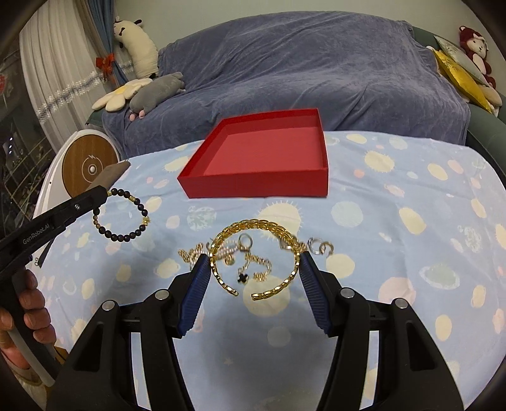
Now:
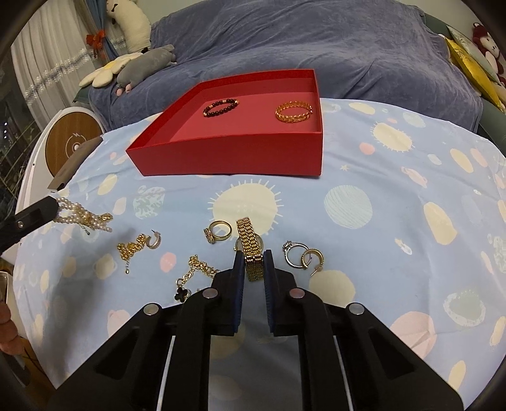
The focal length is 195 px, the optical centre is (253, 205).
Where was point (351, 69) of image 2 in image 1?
[347, 95]
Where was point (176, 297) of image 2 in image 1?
[239, 280]
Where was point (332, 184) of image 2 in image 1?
[335, 201]
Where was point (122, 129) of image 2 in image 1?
[150, 156]
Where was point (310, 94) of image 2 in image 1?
[315, 129]
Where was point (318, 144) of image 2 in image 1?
[325, 176]
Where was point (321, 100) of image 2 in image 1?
[324, 134]
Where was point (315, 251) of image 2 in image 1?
[327, 243]
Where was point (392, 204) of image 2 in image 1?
[377, 210]
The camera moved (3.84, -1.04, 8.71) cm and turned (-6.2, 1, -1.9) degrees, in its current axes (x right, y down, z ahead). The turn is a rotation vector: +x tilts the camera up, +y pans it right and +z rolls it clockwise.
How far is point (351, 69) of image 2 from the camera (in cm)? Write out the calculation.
In image 1: (347, 95)
Lens distortion: too large to triangulate
Depth by eye ≈ 52.5 cm
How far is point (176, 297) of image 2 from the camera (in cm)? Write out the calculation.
In image 1: (239, 280)
Lens distortion: too large to triangulate
Depth by eye ≈ 13.5 cm
